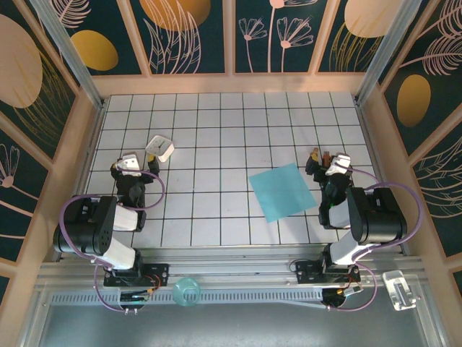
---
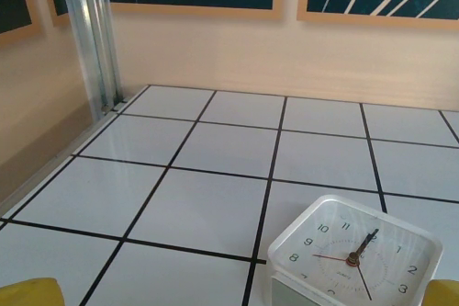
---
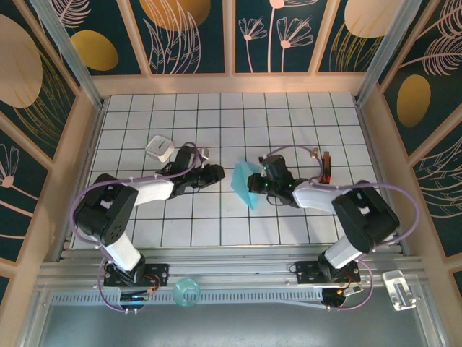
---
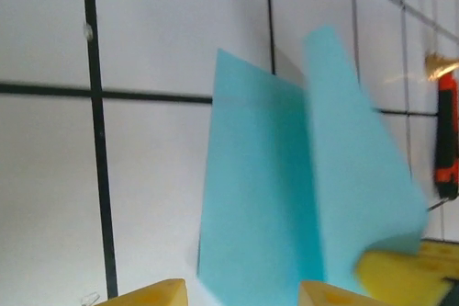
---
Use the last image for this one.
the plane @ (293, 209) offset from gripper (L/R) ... 1.2 inches right
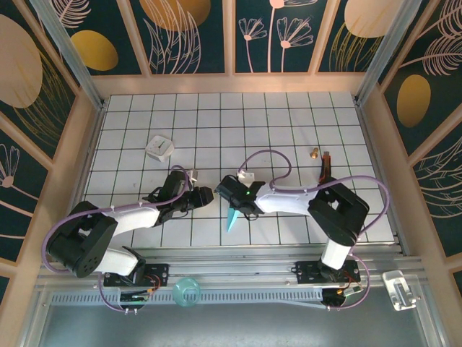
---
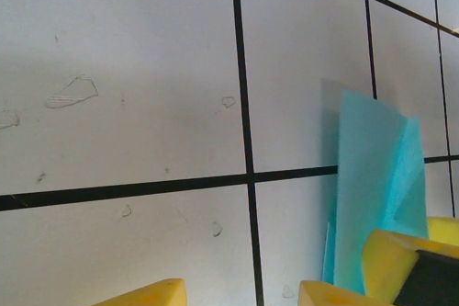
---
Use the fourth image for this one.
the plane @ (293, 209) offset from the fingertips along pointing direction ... 4.1 inches
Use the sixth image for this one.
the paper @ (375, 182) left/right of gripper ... Right
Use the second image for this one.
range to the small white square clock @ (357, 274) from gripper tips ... 5.2 inches
